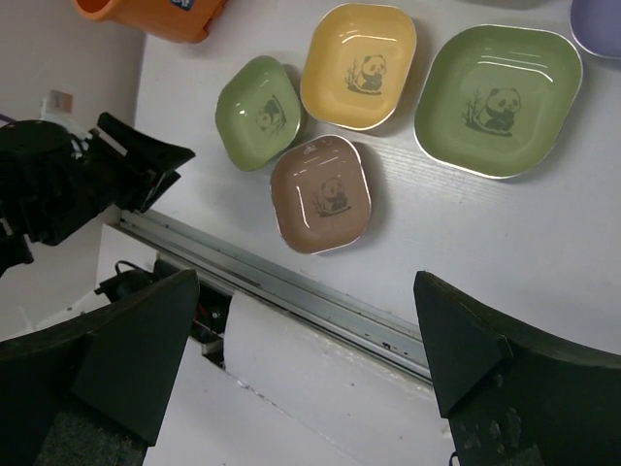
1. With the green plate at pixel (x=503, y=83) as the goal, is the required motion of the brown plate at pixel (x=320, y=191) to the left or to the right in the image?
right
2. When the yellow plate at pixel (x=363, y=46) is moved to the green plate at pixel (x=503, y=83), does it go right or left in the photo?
right
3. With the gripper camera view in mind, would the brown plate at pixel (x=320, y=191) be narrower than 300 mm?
yes
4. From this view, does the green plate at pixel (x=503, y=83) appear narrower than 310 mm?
yes
